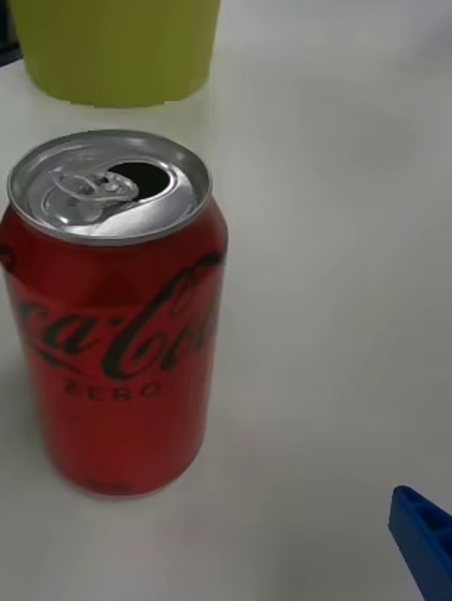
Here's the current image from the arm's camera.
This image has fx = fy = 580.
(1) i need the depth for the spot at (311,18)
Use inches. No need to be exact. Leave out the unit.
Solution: 26
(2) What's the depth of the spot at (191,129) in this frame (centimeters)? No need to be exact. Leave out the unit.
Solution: 45
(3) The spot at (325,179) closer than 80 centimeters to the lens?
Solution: Yes.
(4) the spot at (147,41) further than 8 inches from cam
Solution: Yes.
